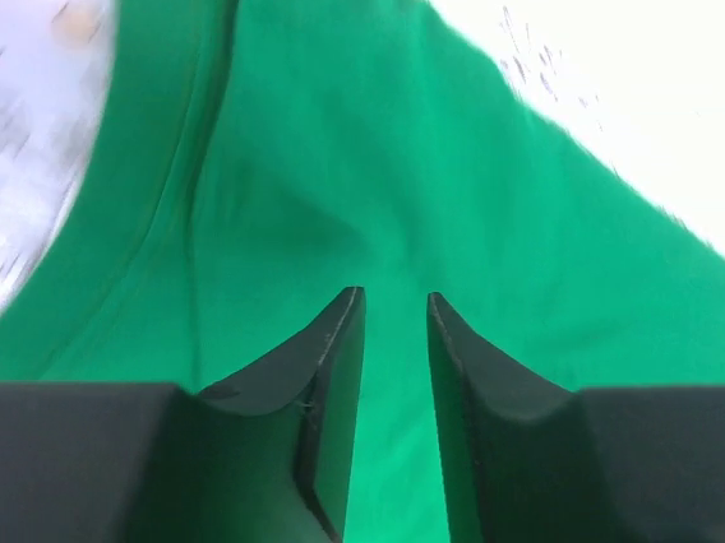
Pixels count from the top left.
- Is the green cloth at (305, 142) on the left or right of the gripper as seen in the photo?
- Relative to the gripper, the green cloth at (305, 142) is on the left.
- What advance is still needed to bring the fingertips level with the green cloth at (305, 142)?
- Depth-wise, along the approach, the green cloth at (305, 142) lies in front of the fingers by 1.8 in.
